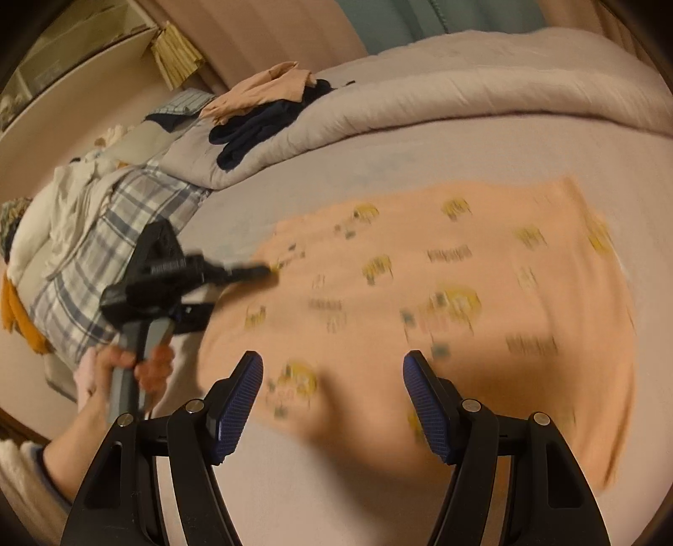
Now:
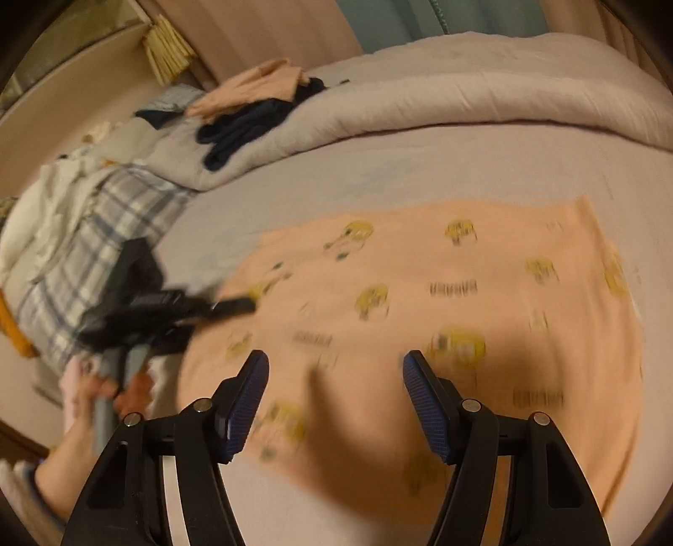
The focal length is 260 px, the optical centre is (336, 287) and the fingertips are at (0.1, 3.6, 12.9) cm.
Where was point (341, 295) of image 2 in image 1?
[349, 266]
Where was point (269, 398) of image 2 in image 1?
[282, 360]
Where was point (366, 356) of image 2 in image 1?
[372, 316]
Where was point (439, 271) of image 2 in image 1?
[437, 241]
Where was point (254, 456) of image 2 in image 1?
[268, 416]
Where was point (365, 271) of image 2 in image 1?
[371, 245]
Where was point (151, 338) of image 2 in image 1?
[171, 311]
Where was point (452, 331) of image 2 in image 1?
[449, 289]
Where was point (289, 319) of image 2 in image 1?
[302, 290]
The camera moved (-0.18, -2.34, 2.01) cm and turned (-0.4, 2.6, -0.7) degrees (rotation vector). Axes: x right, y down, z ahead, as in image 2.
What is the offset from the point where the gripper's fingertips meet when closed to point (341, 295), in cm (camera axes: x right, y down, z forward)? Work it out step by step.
Same point in image 1: (349, 266)
Lens distortion: small
Without the rotation = (349, 266) rotated by (0.4, -2.6, 0.7) degrees = (337, 264)
Disparity in y = 264 − 295 = -31 px
Pixels from centre = 264 − 287 = -23 px
Depth = (focal length × move down − pixels from centre × move ahead) / disparity = (260 × (-2.34) − (-23) × 2.01) / (-31) = (-608.4 − (-46.23)) / (-31) = -562.17 / (-31) = 18.1 cm
Right of the camera = (x − centre x) × depth / focal length = (341 − 336) × 18.1 / 260 = 0.3 cm
Down from the camera = (y − centre y) × depth / focal length = (295 − 287) × 18.1 / 260 = 0.6 cm
Offset = (right, down, depth) − fingertips = (0.3, 0.6, 18.1) − (0.1, 3.6, 12.9) = (0.2, -3.0, 5.2) cm
If I closed now, would that point be between the fingertips? no
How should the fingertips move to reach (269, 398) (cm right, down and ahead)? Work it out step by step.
Same point in image 1: (282, 360)
Lens distortion: too large to triangulate
Estimated depth ≈ 15.7 cm
Right of the camera ≈ -4.4 cm
Down from the camera ≈ 7.4 cm
Offset = (right, down, depth) − fingertips = (-4.4, 7.4, 15.7) − (0.1, 3.6, 12.9) = (-4.5, 3.8, 2.8) cm
If I closed now, would that point be between the fingertips? no
